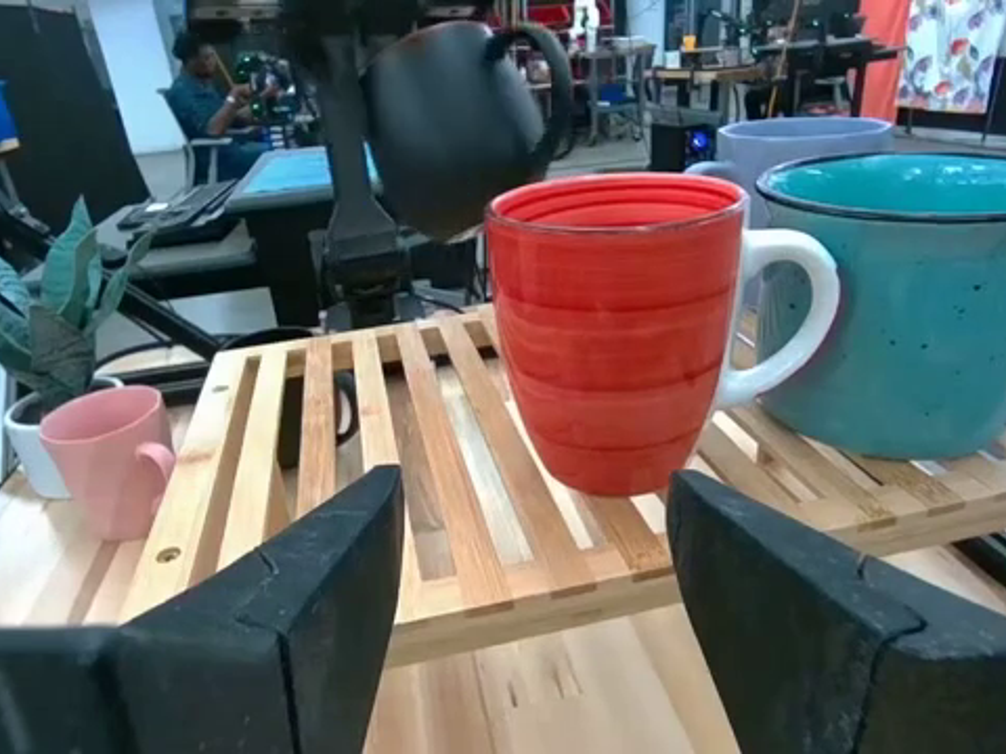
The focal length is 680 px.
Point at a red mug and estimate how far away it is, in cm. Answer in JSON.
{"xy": [613, 334], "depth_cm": 21.7}
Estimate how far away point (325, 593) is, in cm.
6.8
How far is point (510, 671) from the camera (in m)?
0.42
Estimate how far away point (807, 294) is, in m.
0.25
